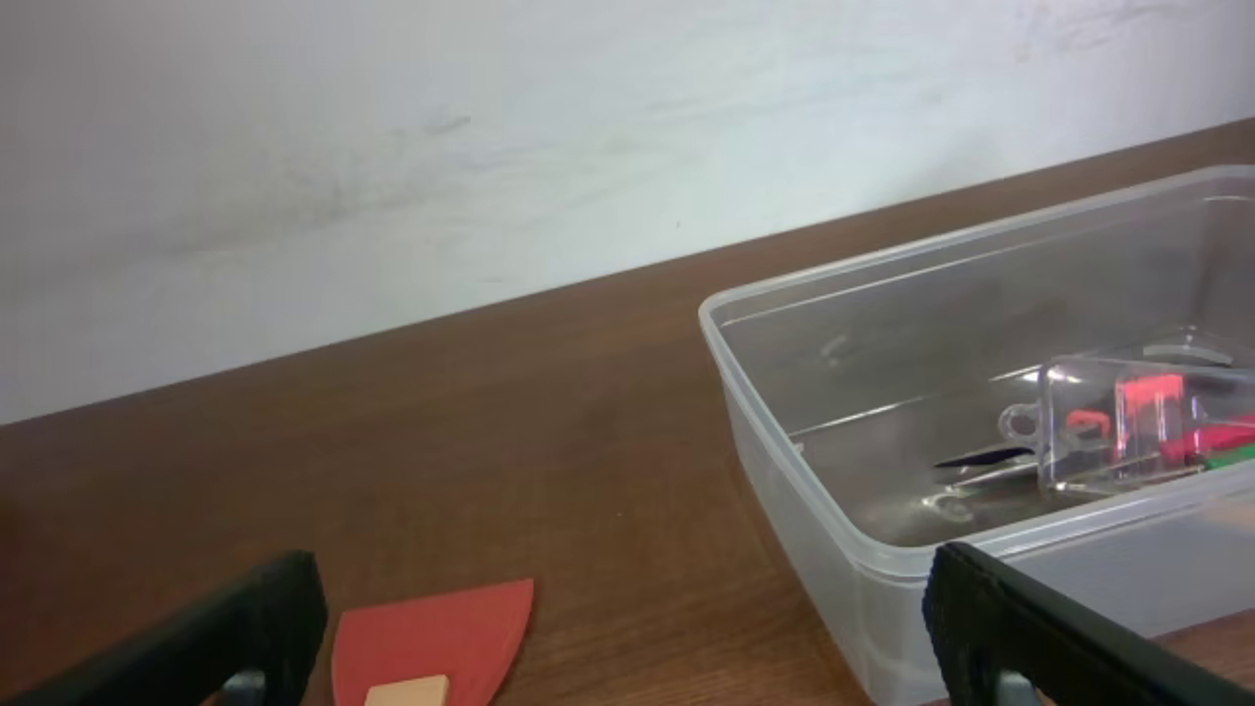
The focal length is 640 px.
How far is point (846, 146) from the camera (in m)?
0.615
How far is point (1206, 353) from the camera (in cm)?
36.8
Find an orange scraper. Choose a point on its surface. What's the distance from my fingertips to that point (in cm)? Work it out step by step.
Where the fingertips would meet: pixel (623, 580), depth ≈ 9.5 cm
Orange scraper: pixel (446, 636), depth ≈ 29.0 cm
Forward = object depth - fingertip depth = 29.0 - 9.5 = 19.5 cm
Right of the fingertips ≈ -8.3 cm
Down from the fingertips ≈ 9.5 cm
Total distance = sqrt(forward^2 + right^2 + down^2) = sqrt(19.5^2 + (-8.3)^2 + 9.5^2) = 23.2 cm
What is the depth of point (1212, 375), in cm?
35.0
